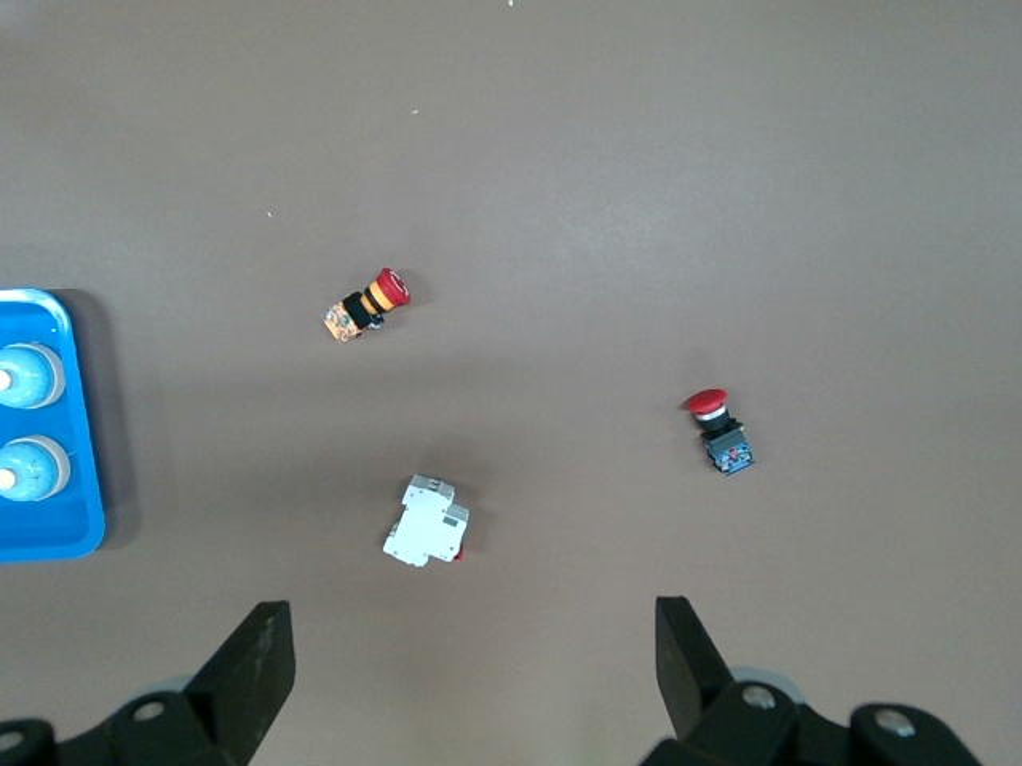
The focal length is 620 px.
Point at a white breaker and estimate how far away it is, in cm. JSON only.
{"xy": [430, 522], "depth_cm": 59.1}
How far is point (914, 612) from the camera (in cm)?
64.0
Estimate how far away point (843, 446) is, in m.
0.612
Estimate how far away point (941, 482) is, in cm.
61.7
